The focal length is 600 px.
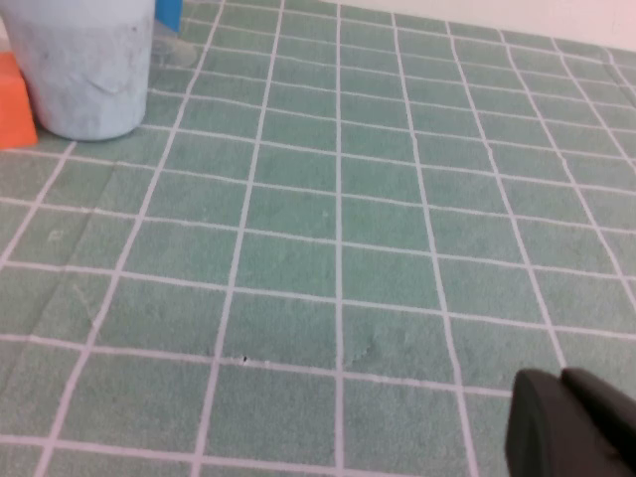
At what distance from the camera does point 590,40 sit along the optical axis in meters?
0.570

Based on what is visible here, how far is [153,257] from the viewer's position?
0.899 ft

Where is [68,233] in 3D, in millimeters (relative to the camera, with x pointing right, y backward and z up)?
(-111, -278, 6)

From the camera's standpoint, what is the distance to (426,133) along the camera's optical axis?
0.399 m

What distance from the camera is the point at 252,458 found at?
8.21 inches

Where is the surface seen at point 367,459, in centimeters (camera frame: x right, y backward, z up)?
(2.0, -21.4, -7.6)

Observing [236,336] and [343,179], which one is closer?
[236,336]

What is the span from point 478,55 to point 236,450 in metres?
0.418

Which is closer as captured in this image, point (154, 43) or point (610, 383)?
point (610, 383)

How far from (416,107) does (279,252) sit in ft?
0.632

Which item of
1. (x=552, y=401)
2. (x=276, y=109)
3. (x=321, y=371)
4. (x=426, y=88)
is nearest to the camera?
(x=552, y=401)

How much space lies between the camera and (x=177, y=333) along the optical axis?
244 millimetres

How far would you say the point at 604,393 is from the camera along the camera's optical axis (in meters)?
0.100

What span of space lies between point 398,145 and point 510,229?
3.63 inches

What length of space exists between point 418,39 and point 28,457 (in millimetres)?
448

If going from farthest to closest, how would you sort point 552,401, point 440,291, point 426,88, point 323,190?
point 426,88
point 323,190
point 440,291
point 552,401

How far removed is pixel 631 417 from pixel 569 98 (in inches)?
17.15

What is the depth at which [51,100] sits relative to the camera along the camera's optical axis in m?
0.312

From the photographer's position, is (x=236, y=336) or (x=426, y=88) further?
(x=426, y=88)

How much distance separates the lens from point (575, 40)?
570 millimetres

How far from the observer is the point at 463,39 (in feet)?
1.747

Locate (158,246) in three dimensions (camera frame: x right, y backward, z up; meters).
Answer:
(-0.071, -0.280, 0.000)

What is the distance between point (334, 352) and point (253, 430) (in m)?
0.049
